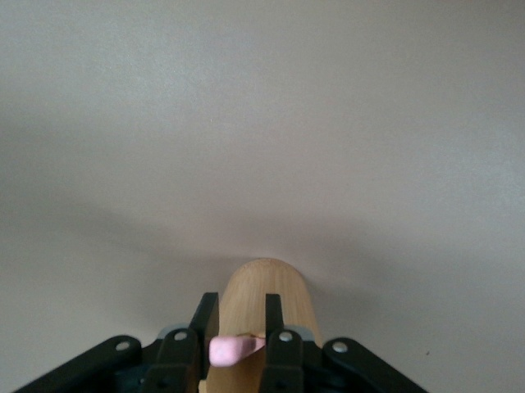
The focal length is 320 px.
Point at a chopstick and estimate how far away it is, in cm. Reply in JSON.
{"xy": [234, 350], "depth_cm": 14.9}
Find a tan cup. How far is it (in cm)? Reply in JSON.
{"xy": [254, 288], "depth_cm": 23.1}
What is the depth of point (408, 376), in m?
0.311
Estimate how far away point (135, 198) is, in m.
0.290
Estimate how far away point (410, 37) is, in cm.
26.7
